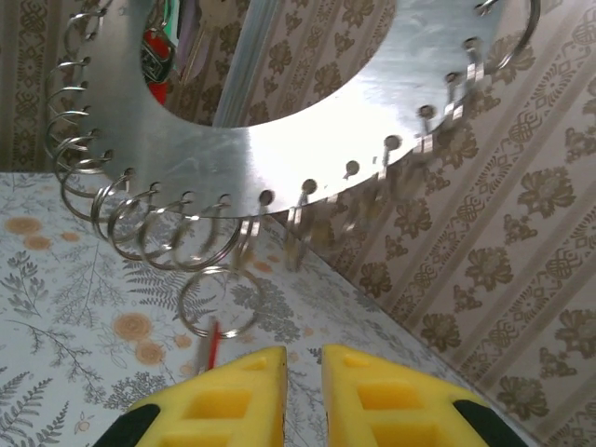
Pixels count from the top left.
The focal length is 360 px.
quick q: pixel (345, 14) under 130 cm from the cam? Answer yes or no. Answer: yes
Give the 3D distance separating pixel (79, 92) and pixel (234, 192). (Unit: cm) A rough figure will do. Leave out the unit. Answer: 7
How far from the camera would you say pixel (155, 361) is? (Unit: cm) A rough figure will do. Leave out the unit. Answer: 38
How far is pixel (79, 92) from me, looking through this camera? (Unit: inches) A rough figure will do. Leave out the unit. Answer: 5
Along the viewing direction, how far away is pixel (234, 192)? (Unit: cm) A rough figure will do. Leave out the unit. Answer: 9
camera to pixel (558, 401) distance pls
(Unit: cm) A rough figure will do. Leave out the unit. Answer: 51
